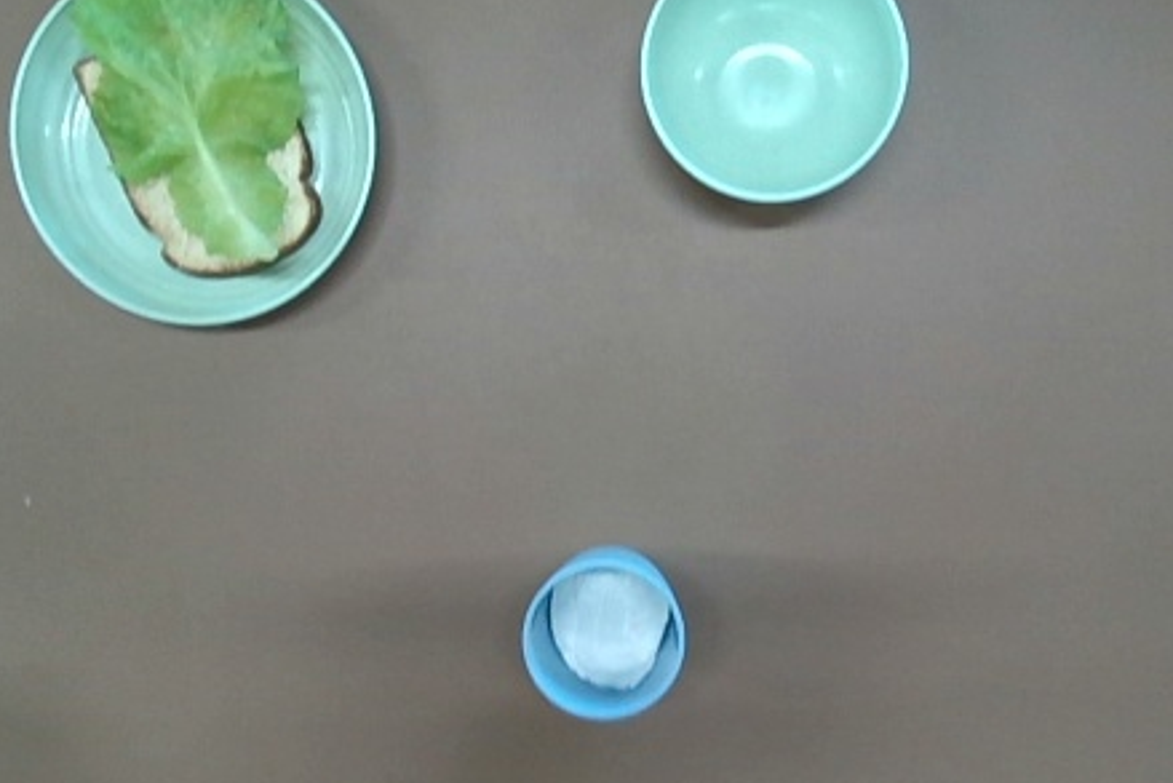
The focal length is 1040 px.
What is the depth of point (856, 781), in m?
0.612
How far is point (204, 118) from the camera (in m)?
0.544
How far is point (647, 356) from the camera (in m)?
0.588
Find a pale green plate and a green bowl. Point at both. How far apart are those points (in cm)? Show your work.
Pale green plate: at (70, 191), depth ≈ 57.0 cm
Green bowl: at (776, 52), depth ≈ 55.7 cm
Gap in the image plane ≈ 39.5 cm
Depth gap = 57.0 - 55.7 = 1.3 cm
Total distance = sqrt(gap in the image plane^2 + depth gap^2) = sqrt(39.5^2 + 1.3^2) = 39.5 cm
